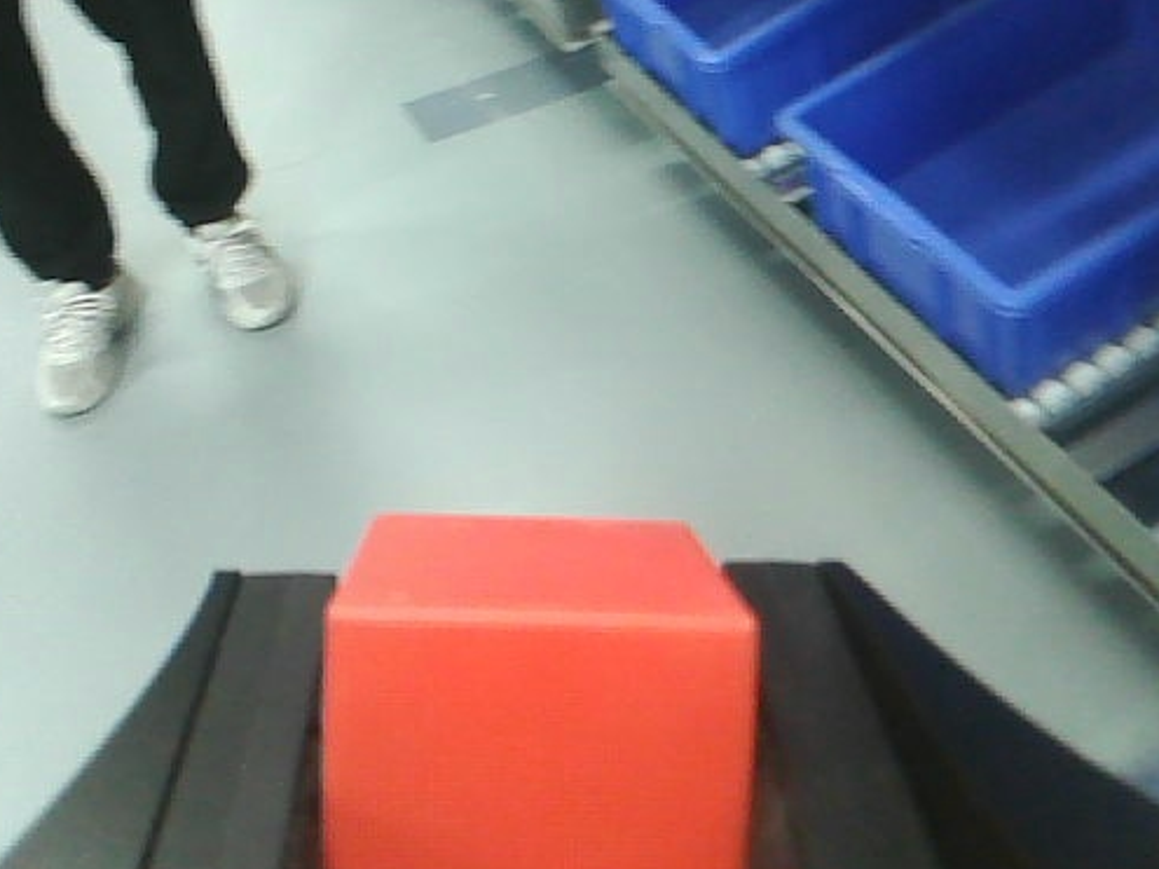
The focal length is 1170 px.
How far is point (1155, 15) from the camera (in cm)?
129.3
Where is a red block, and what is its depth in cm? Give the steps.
Location: (539, 685)
Edge pixels: (324, 724), (755, 724)
Apparent size = 755 - 324 = 431 px
Physical size ≈ 3.2 cm
Distance from the camera = focal length * physical size / apparent size = 1170 * 3.2 / 431 = 8.7 cm
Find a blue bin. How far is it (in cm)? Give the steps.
Location: (1054, 158)
Edge pixels: (975, 3), (1152, 310)
Apparent size = sqrt((1152 - 975)^2 + (310 - 3)^2) = 354 px
Physical size ≈ 38.0 cm
Distance from the camera = focal length * physical size / apparent size = 1170 * 38.0 / 354 = 125.6 cm
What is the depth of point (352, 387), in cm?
148.0
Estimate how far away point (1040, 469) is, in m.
1.145
